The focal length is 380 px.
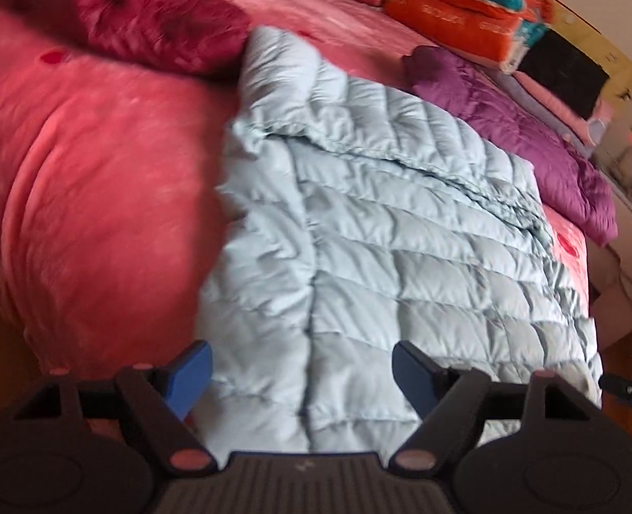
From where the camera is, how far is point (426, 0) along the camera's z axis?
122.1cm

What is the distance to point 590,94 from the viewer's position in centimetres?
113.9

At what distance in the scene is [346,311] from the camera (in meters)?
0.22

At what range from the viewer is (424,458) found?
0.06 meters

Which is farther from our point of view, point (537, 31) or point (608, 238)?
point (537, 31)

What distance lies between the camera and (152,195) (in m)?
0.23

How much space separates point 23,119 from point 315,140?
25.1 centimetres

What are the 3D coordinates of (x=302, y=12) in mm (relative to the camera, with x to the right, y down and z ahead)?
(-28, -574, 770)

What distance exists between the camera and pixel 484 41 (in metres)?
1.15

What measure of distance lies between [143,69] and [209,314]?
11.30 inches

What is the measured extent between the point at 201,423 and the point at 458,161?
0.34 meters

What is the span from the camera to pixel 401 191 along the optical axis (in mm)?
320

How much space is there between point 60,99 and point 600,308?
1.67 metres

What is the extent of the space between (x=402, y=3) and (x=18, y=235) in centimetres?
158.9

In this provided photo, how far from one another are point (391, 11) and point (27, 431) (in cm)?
170.0

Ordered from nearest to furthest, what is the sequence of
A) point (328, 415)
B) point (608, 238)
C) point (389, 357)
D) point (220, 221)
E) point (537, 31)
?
1. point (328, 415)
2. point (389, 357)
3. point (220, 221)
4. point (608, 238)
5. point (537, 31)

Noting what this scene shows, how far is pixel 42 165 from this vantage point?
217mm

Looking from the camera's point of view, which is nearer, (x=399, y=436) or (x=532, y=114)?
(x=399, y=436)

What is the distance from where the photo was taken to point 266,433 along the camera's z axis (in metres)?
0.15

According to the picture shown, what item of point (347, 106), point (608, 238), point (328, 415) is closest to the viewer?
point (328, 415)

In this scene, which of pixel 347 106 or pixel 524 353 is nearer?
pixel 524 353

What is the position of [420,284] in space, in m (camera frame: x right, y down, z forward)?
(0.072, 0.019, 0.257)

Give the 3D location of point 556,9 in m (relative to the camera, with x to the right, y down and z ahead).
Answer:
(1.139, -1.152, 1.246)
